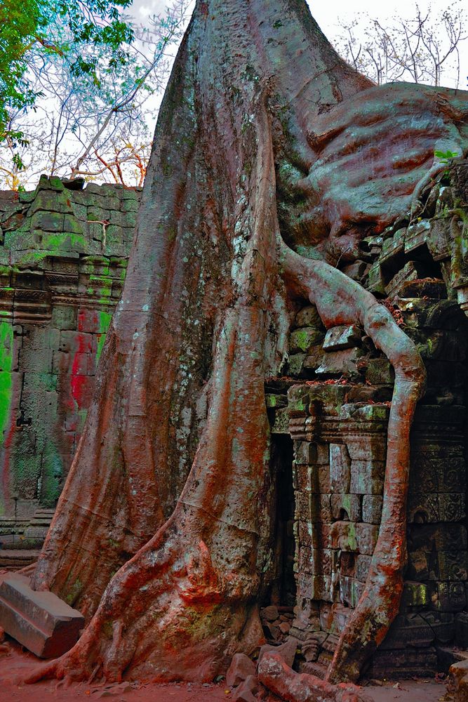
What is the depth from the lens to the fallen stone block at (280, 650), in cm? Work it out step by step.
Edges: (259, 652), (296, 652)
Actual size across the view ≈ 21.5 cm
Size in pixels = 296 − 259 = 37 px
Focal length ≈ 700 px
Distance from the camera = focal length × actual size ÷ size in pixels = 700 × 21.5 ÷ 37 = 406.8 cm
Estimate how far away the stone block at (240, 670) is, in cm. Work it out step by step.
Edges: (236, 653), (236, 687)
Actual size across the view ≈ 19.7 cm
Size in pixels = 687 − 653 = 34 px
Distance from the camera = focal length × actual size ÷ size in pixels = 700 × 19.7 ÷ 34 = 405.6 cm
